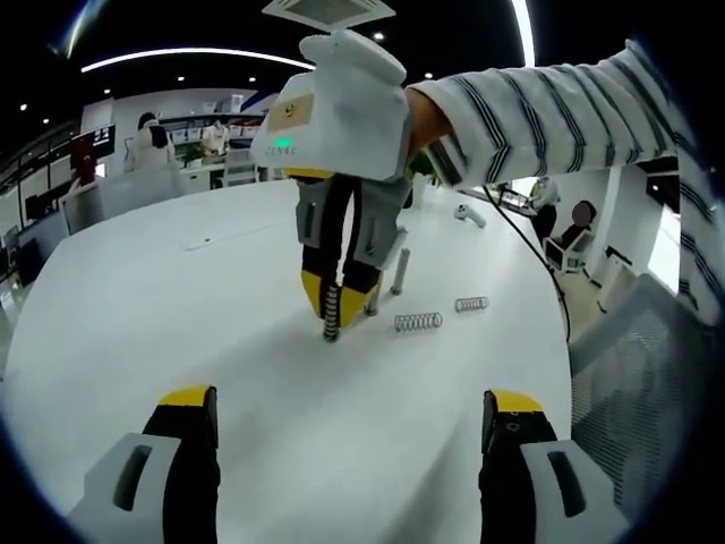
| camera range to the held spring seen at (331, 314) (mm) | 202 |
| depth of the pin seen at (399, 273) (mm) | 289 |
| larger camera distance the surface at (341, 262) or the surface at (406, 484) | surface at (341, 262) |
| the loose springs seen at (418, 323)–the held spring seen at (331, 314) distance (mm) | 102 |
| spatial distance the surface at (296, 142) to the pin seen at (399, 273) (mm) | 225 |
